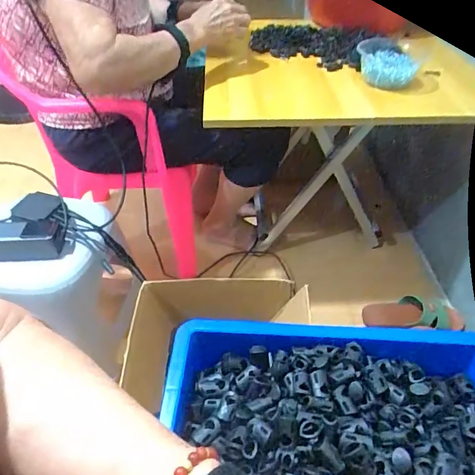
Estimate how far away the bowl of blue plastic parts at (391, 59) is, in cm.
83.0
